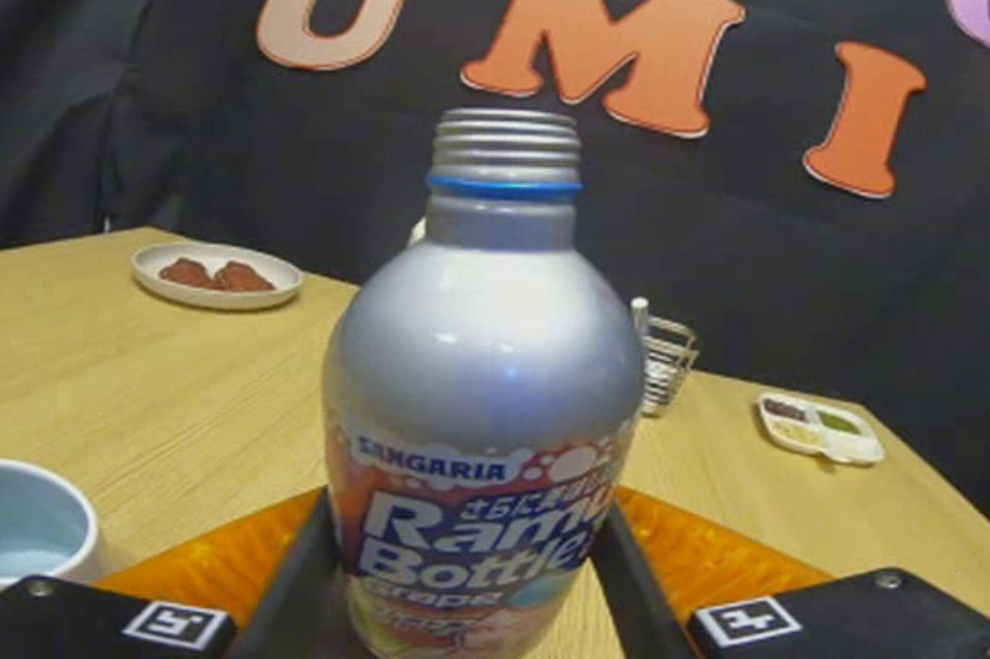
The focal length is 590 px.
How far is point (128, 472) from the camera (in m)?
0.29
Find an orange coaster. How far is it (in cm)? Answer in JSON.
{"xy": [725, 556], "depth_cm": 10.2}
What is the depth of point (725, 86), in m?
0.70
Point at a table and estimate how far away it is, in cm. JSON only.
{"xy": [33, 358], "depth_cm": 38.3}
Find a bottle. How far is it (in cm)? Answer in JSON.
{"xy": [484, 411], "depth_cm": 9.6}
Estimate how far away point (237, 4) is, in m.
0.92
